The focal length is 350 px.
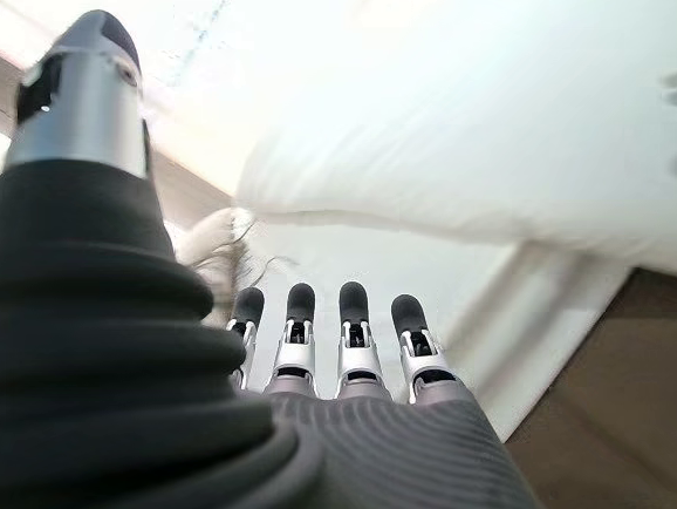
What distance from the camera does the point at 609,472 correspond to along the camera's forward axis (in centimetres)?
39.9

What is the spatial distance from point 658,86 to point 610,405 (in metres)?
0.331

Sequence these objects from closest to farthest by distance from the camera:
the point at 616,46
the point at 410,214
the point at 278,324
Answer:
1. the point at 616,46
2. the point at 410,214
3. the point at 278,324

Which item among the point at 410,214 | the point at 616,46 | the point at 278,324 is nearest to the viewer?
the point at 616,46

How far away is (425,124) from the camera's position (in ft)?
1.661

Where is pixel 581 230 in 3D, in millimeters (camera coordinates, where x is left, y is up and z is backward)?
(-238, 23, -377)

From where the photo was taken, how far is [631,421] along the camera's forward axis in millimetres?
406

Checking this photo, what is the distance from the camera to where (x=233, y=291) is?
1003 mm

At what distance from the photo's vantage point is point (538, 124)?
1.295 ft

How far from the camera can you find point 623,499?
382 millimetres

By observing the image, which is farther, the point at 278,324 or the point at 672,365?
the point at 278,324

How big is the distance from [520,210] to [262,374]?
1.780ft

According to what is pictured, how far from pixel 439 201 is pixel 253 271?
2.175 feet

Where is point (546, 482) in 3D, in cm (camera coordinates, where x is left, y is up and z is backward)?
(-23.9, -26.5, -42.9)

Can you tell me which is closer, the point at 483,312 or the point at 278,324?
the point at 483,312

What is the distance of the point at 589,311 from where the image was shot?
0.460m

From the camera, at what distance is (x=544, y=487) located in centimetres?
42.9

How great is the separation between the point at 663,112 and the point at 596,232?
0.115 m

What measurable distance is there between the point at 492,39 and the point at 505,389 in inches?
18.05

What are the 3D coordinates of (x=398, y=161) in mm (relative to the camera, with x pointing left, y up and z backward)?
(-85, 133, -518)

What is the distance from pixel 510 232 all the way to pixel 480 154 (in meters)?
0.097

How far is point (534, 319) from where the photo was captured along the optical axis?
45.9cm
